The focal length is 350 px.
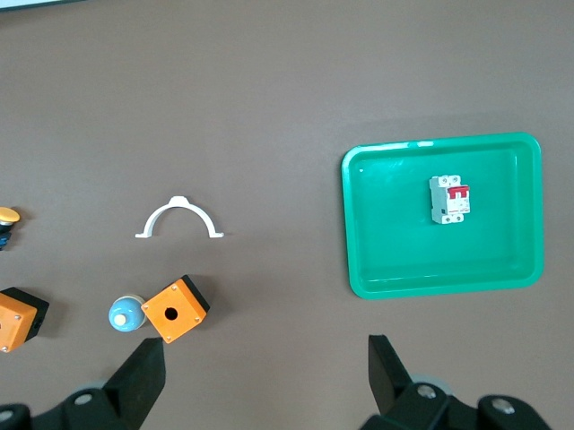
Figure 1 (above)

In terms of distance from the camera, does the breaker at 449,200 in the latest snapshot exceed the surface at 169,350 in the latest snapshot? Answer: no
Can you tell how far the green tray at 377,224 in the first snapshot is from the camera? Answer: about 0.615 m
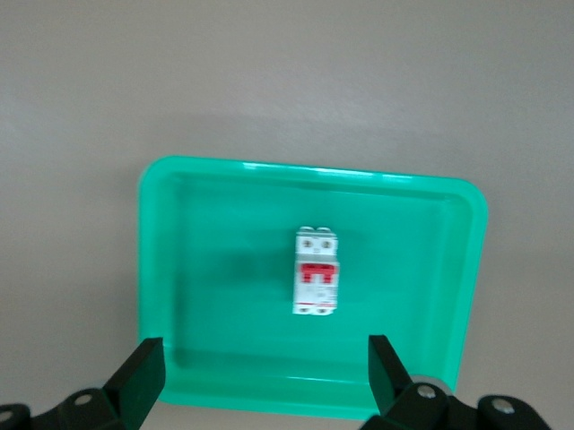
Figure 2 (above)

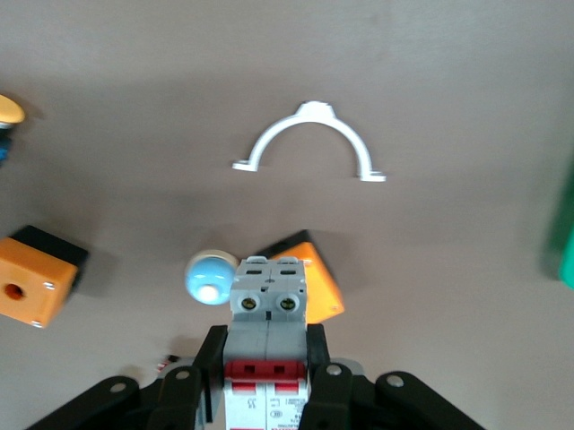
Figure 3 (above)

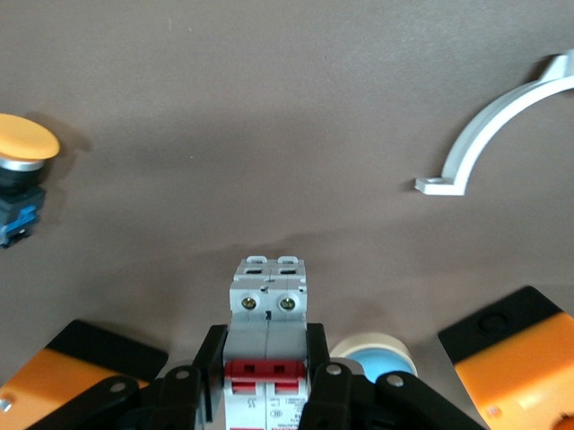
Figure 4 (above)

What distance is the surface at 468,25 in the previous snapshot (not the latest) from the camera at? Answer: about 0.315 m
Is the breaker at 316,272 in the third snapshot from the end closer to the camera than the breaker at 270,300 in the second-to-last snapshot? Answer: no
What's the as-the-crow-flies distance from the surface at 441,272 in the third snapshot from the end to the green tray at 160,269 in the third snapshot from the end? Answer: about 0.296 m
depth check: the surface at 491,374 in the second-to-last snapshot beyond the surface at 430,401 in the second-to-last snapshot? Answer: yes
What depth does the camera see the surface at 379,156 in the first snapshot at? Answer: about 0.599 m
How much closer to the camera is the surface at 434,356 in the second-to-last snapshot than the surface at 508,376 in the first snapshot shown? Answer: 0.152 m
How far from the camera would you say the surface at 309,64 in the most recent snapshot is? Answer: about 0.191 m
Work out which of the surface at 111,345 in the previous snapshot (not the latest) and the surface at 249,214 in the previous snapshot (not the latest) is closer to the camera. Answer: the surface at 249,214 in the previous snapshot (not the latest)
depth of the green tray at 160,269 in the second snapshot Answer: about 0.358 m
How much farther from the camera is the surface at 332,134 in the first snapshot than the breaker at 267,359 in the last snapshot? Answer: 0.462 m
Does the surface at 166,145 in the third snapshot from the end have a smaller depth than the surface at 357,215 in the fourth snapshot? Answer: no
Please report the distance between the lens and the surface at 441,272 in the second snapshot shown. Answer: about 0.369 m
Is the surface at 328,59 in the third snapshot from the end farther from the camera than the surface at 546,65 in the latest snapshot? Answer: yes
